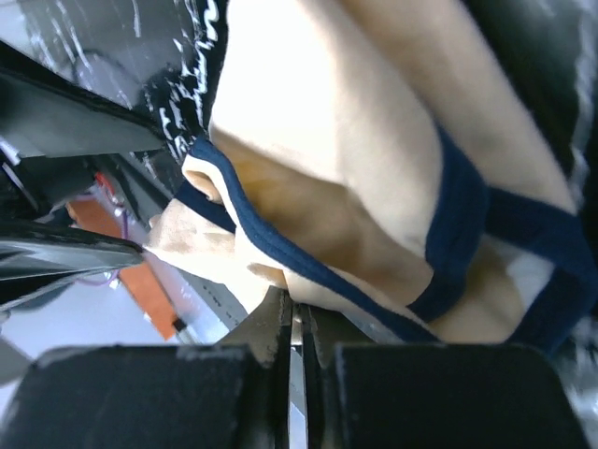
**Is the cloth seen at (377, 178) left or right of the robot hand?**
It's right for the cloth.

